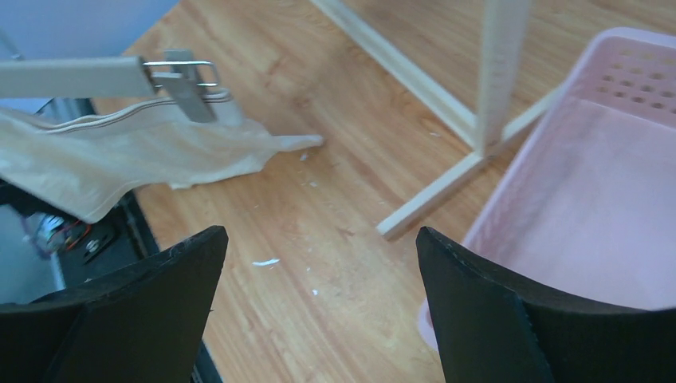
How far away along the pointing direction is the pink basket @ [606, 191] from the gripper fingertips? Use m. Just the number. 0.117
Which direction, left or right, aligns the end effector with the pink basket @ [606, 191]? right
